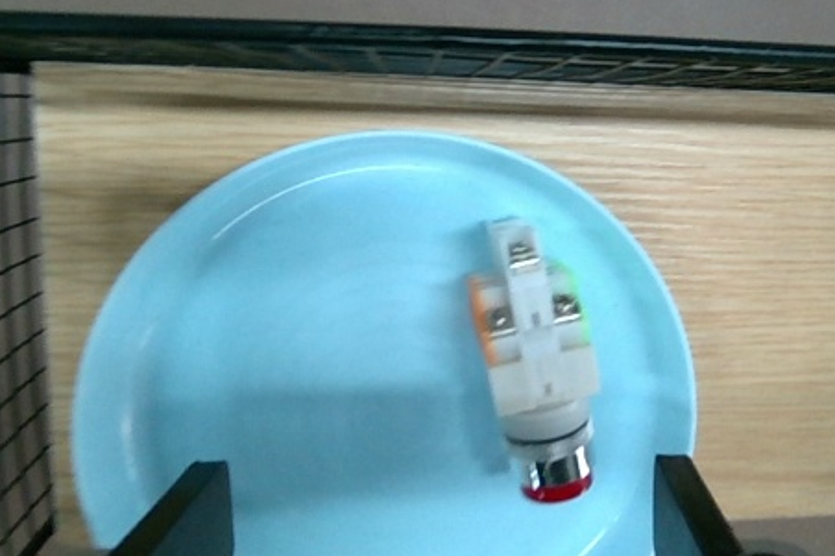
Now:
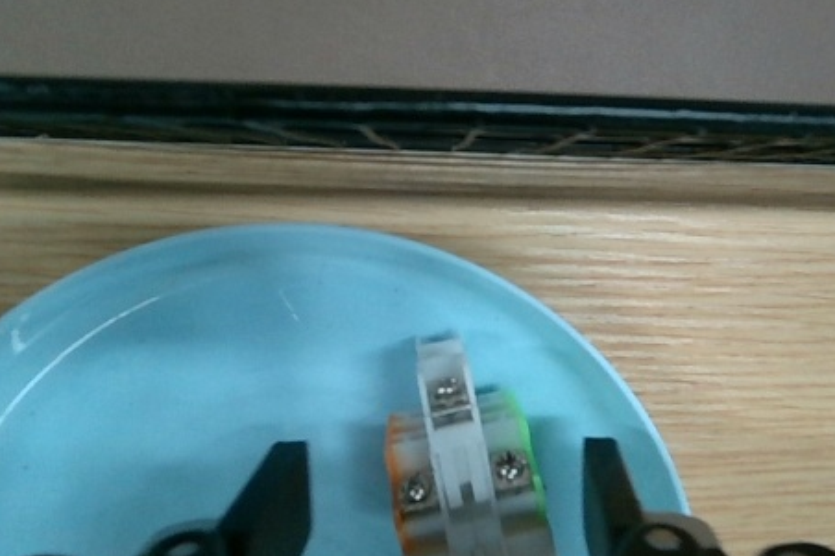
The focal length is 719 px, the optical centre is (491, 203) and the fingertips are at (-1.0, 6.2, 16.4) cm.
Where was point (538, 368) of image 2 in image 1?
[576, 244]
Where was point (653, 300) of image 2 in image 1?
[661, 195]
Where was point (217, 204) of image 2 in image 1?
[332, 118]
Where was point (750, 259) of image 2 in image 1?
[736, 164]
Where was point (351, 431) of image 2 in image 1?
[438, 290]
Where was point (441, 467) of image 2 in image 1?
[517, 301]
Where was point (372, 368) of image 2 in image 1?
[452, 244]
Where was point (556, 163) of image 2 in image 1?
[591, 89]
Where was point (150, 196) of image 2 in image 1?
[283, 112]
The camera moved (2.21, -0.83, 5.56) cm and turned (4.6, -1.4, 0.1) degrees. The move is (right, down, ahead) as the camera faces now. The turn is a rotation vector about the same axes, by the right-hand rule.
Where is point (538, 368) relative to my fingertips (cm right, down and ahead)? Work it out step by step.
Same point in image 1: (576, 244)
Lens distortion: small
Corrected for the turn = (576, 244) rotated by (-4.6, 1.4, -0.1) degrees = (595, 302)
Disparity in y = 302 − 368 = -66 px
Pixels from centre = 302 − 203 = 99 px
Depth = (focal length × move down − pixels from centre × move ahead) / disparity = (719 × (-0.83) − 99 × 5.56) / (-66) = (-596.77 − 550.44) / (-66) = -1147.21 / (-66) = 17.4 cm
Right of the camera = (x − centre x) × depth / focal length = (538 − 491) × 17.4 / 719 = 1.1 cm
Down from the camera = (y − centre y) × depth / focal length = (368 − 203) × 17.4 / 719 = 4.0 cm
Offset = (right, down, depth) − fingertips = (1.1, 4.0, 17.4) − (-1.0, 6.2, 16.4) = (2.1, -2.2, 1.0) cm
Between the fingers? no
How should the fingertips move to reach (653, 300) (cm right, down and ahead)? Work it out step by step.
Same point in image 1: (661, 195)
Lens distortion: small
Corrected for the turn = (661, 195) rotated by (-4.6, 1.4, -0.1) degrees = (680, 253)
Disparity in y = 253 − 300 = -47 px
Pixels from centre = 253 − 203 = 50 px
Depth = (focal length × move down − pixels from centre × move ahead) / disparity = (719 × (-0.83) − 50 × 5.56) / (-47) = (-596.77 − 278) / (-47) = -874.77 / (-47) = 18.6 cm
Right of the camera = (x − centre x) × depth / focal length = (653 − 491) × 18.6 / 719 = 4.2 cm
Down from the camera = (y − centre y) × depth / focal length = (300 − 203) × 18.6 / 719 = 2.5 cm
Offset = (right, down, depth) − fingertips = (4.2, 2.5, 18.6) − (-1.0, 6.2, 16.4) = (5.2, -3.7, 2.2) cm
Between the fingers? no
